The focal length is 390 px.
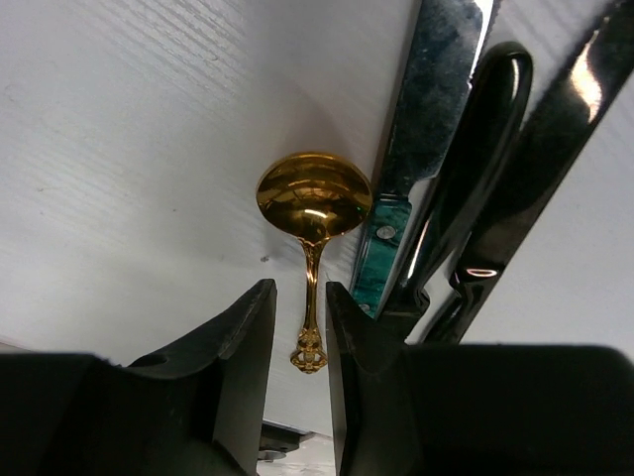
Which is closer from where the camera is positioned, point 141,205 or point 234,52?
point 234,52

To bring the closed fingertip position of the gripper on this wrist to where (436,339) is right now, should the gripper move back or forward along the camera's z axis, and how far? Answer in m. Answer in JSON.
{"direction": "forward", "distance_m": 0.037}

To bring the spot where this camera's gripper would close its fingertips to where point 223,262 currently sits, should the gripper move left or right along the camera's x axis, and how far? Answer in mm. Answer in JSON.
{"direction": "left", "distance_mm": 30}

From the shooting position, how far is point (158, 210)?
0.14 metres

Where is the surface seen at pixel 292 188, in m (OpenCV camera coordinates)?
(-0.006, -0.017, 0.117)

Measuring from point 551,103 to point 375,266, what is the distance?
0.242 ft

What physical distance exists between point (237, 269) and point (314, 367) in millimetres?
77

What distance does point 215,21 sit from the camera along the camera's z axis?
0.09 metres

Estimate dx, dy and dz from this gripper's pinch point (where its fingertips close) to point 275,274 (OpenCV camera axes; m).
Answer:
(-0.010, -0.005, 0.010)

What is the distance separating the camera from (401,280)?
154 millimetres

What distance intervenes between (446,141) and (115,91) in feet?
0.30

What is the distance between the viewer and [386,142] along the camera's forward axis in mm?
113

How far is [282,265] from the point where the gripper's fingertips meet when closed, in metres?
0.01

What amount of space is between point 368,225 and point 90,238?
0.10 m

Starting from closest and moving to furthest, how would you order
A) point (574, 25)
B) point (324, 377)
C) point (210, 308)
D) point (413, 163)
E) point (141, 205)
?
point (574, 25) → point (413, 163) → point (141, 205) → point (210, 308) → point (324, 377)

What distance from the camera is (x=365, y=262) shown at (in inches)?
5.60

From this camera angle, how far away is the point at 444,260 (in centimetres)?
15.0

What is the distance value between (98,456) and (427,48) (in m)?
0.10

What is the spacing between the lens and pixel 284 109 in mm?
106

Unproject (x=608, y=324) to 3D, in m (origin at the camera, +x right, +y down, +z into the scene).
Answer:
(0.140, 0.038, 0.181)

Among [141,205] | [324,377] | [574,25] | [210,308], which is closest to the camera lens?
[574,25]

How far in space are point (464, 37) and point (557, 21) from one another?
0.02 metres

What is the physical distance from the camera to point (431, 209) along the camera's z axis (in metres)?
0.13

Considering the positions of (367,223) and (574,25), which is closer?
(574,25)

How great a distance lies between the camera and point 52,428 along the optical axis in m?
0.03

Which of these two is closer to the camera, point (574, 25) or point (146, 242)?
point (574, 25)

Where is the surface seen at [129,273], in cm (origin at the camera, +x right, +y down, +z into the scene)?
(-7.7, 1.2, 16.2)
